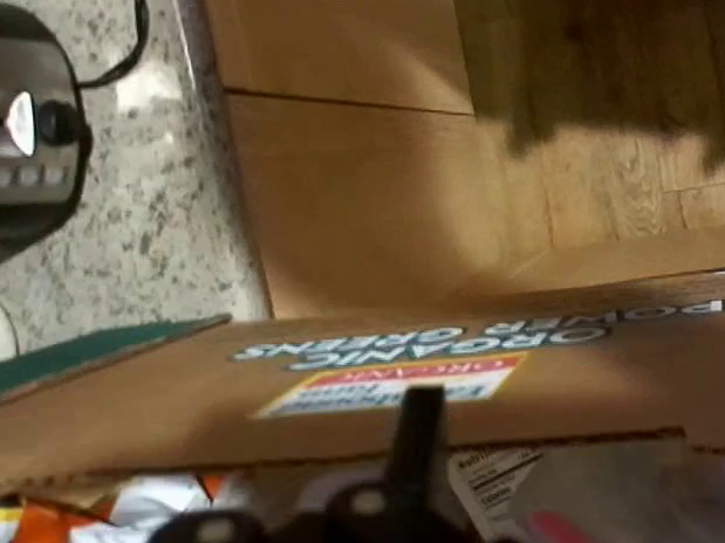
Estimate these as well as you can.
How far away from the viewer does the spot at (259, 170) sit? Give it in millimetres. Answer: roughly 672 mm
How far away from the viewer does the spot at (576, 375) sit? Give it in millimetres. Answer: roughly 288 mm
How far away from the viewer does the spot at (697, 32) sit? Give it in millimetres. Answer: roughly 1213 mm
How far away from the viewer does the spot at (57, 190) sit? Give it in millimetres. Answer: roughly 588 mm
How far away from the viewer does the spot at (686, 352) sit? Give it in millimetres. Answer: roughly 295 mm
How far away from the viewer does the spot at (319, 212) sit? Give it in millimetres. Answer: roughly 759 mm
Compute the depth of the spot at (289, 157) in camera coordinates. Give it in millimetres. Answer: roughly 726 mm
